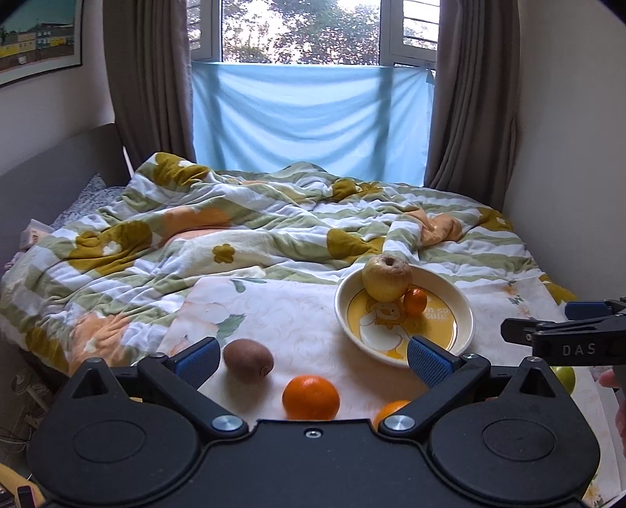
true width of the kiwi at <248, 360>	2.2 in
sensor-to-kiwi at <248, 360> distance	11.9 in
